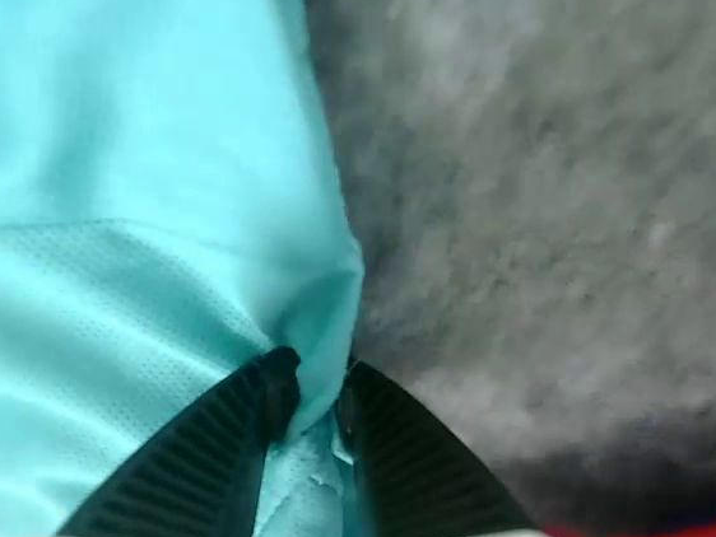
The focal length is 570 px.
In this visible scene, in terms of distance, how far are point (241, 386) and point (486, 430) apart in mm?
54

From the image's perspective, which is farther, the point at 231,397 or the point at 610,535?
the point at 610,535

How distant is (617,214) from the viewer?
0.287ft

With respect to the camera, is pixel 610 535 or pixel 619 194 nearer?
pixel 619 194

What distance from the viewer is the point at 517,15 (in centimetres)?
7.1

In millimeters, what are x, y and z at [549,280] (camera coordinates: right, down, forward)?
(32, 2, 97)

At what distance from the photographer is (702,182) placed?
3.25 inches

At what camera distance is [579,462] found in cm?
13.0

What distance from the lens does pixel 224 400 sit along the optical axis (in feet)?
0.349

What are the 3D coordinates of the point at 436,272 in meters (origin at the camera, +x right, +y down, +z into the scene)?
(0.013, 0.001, 0.098)

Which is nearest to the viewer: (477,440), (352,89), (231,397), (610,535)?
(352,89)

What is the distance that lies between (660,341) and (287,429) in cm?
7.5

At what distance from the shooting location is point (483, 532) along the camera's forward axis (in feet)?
0.270

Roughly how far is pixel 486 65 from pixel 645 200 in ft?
0.105

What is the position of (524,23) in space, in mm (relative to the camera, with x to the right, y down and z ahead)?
(20, -30, 71)

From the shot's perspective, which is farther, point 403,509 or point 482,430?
point 482,430

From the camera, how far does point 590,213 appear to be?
88mm

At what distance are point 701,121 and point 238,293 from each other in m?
0.086

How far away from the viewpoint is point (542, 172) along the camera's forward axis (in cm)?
8.4

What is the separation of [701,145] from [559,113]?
2.0cm

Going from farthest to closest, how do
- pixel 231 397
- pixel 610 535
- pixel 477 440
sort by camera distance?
1. pixel 610 535
2. pixel 477 440
3. pixel 231 397

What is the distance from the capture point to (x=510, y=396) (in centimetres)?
11.7
